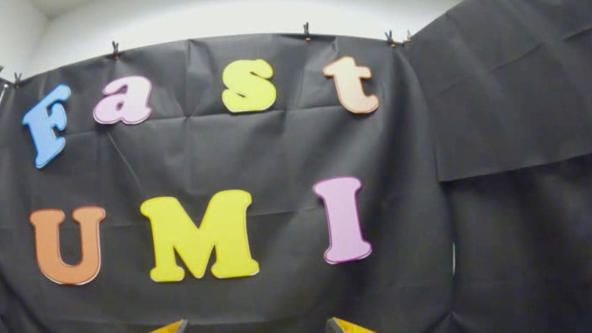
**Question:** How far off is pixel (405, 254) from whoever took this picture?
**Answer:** 84.4 cm.

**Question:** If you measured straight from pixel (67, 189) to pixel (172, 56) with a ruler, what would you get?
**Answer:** 62.3 cm.

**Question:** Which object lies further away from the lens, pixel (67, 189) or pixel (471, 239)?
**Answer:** Pixel (471, 239).

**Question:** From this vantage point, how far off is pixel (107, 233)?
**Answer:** 67.5 cm.

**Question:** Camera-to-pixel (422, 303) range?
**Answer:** 79.6 cm.

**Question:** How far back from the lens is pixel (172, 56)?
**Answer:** 83.8 cm.

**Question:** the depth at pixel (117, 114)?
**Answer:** 75.5 cm.

